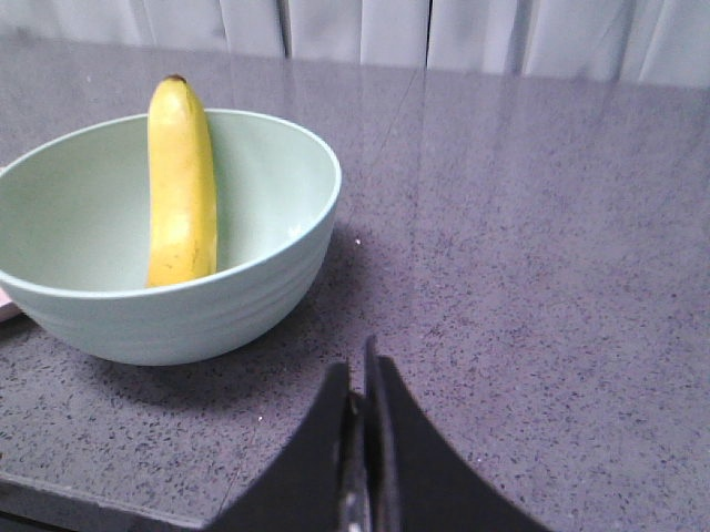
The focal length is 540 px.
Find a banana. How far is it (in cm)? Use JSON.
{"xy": [183, 191], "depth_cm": 34.5}
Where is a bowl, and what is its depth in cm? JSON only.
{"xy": [74, 215], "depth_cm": 35.7}
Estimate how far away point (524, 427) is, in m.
0.289
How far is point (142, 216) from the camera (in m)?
0.388
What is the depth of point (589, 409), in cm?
29.8
